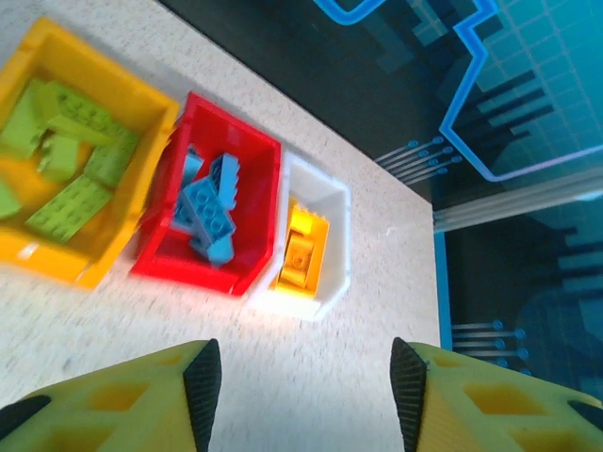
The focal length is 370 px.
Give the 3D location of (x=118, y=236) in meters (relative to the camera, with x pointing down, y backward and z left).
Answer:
(0.009, -0.280, 0.141)

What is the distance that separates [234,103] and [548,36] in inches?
16.35

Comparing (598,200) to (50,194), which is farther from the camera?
(598,200)

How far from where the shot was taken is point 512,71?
0.51 m

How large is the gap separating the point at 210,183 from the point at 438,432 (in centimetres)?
34.6

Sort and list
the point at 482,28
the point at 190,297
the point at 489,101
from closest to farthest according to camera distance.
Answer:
the point at 190,297 → the point at 482,28 → the point at 489,101

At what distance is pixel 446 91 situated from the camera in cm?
55.5

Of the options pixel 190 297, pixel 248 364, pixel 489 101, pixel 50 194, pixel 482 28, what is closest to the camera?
pixel 50 194

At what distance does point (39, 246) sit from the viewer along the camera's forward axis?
10.59 inches

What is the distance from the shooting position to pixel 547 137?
622 millimetres

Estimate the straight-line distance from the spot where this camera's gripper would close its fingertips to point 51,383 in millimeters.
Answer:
296

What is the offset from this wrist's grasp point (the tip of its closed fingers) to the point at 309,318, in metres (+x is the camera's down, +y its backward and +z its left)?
(0.083, -0.367, -0.009)

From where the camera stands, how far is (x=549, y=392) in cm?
6.3

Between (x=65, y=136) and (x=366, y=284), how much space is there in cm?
46.8

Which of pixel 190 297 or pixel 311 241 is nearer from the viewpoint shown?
pixel 190 297

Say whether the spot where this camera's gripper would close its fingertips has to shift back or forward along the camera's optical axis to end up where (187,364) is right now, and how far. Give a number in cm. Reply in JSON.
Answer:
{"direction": "back", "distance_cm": 1.9}

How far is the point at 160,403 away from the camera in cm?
6.0

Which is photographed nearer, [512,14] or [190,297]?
[190,297]

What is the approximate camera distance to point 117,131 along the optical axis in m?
0.36

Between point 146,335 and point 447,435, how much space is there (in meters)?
0.34

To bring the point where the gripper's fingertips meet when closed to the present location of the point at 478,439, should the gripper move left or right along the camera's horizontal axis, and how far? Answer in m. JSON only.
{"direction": "right", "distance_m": 0.024}

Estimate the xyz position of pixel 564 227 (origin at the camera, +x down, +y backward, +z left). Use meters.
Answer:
(0.004, -0.708, -0.514)

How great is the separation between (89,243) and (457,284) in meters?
0.74

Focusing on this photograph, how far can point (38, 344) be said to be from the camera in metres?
0.29

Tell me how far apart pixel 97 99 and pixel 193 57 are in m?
0.18

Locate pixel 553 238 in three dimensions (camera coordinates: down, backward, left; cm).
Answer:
(2.6, -71.4, -49.6)

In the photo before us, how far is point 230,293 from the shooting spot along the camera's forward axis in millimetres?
389
